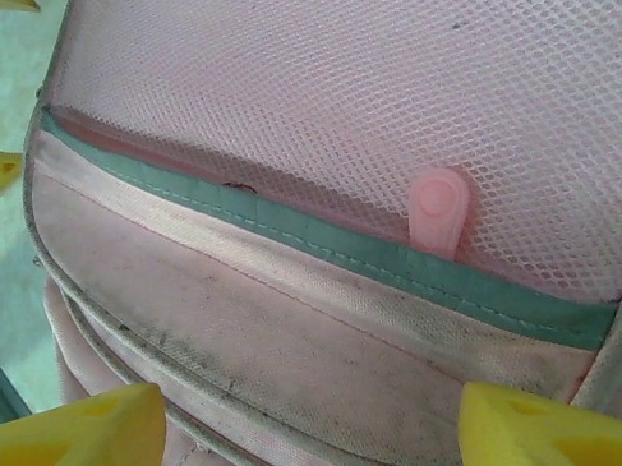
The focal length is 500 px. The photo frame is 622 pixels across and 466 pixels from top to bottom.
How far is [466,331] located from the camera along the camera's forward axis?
0.11 m

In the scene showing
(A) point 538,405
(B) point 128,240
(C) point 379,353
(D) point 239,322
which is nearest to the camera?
(A) point 538,405

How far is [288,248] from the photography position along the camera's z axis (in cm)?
13.1

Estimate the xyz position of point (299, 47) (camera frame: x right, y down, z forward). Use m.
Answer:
(-0.003, -0.053, 0.141)

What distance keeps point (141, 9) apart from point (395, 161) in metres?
0.12

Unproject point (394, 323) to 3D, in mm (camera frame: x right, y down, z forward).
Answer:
(20, 21, 120)

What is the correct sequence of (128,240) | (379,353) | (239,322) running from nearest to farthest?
(379,353) < (239,322) < (128,240)

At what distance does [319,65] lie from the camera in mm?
137

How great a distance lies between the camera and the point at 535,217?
10.2 cm

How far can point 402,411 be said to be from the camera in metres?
0.12

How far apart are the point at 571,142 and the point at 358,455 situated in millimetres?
87

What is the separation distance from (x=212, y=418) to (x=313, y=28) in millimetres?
119

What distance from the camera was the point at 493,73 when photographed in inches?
4.36

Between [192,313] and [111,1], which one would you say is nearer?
[192,313]

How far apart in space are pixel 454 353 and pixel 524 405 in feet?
0.11

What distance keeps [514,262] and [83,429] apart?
84mm

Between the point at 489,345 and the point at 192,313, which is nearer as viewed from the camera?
the point at 489,345

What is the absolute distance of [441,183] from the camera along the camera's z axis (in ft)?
0.37

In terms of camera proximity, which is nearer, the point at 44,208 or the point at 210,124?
the point at 210,124

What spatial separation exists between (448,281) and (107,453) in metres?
0.07

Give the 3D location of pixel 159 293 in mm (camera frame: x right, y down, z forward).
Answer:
(-49, 19, 163)

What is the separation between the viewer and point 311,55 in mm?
139

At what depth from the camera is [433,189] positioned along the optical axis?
114mm
